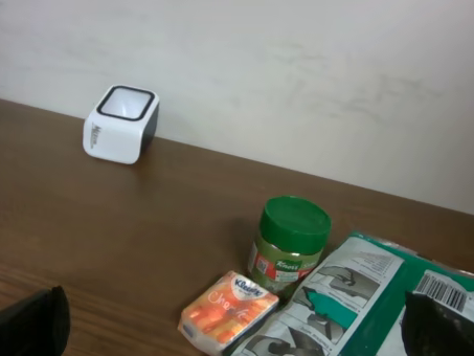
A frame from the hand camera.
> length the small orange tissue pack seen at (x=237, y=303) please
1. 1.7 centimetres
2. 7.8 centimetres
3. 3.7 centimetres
2. 7.8 centimetres
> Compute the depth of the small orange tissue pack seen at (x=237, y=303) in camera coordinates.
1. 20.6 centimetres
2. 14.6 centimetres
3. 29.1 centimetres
3. 29.1 centimetres
